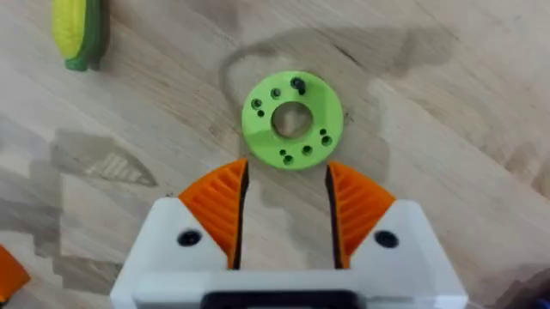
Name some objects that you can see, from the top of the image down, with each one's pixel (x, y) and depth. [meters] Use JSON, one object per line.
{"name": "yellow toy corn", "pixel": [80, 29], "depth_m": 0.249}
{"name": "green plastic ring", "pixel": [325, 132], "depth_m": 0.279}

